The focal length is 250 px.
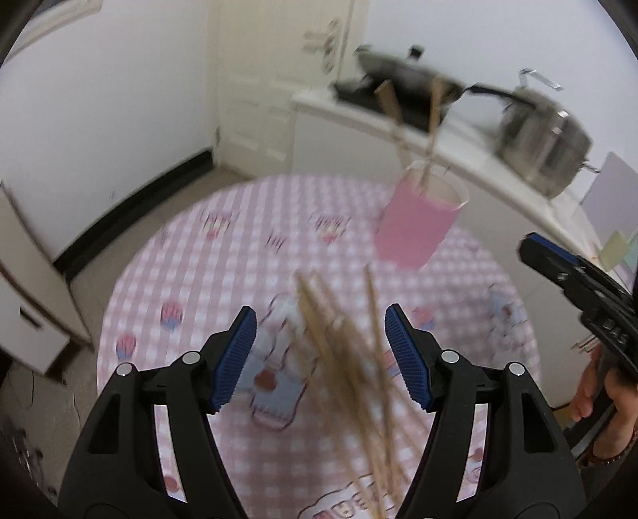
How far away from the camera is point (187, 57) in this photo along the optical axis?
95.0 centimetres

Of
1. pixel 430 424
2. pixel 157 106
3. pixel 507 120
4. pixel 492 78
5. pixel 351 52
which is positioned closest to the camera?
pixel 430 424

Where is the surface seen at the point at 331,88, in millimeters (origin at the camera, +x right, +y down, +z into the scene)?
(26, -373, 496)

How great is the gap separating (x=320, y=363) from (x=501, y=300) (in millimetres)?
272

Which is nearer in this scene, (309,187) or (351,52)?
(309,187)

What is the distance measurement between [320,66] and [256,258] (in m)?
0.974

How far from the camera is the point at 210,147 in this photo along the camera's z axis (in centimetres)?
153.7

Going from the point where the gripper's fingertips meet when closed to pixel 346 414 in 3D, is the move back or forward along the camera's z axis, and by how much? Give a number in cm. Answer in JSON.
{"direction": "forward", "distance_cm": 4.9}

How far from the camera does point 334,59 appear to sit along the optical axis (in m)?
0.800

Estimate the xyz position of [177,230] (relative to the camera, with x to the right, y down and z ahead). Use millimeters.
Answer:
(-190, -21, 288)

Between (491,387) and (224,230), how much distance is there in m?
0.308

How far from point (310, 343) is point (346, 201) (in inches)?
8.69

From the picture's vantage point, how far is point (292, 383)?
0.635 ft

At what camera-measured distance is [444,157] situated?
1.388 ft

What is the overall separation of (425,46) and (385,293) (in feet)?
2.889

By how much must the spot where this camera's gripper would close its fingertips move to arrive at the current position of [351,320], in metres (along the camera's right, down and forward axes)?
(0.031, 0.041, 0.113)

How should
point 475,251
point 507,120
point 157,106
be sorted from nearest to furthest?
1. point 475,251
2. point 507,120
3. point 157,106

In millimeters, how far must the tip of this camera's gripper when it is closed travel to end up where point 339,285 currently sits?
141

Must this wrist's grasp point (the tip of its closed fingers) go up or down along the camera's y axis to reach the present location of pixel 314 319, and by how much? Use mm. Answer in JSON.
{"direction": "down", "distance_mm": 37}

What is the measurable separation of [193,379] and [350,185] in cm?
37.7

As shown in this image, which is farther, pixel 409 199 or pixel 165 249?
pixel 165 249

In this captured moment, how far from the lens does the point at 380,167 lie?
0.517m

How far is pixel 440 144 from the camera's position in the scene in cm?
45.4

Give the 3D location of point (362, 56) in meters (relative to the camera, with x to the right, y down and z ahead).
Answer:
(0.106, -0.480, 0.484)

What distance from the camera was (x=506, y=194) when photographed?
385mm

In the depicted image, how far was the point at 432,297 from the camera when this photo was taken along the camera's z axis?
0.900ft

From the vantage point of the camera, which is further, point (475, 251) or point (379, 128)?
point (379, 128)
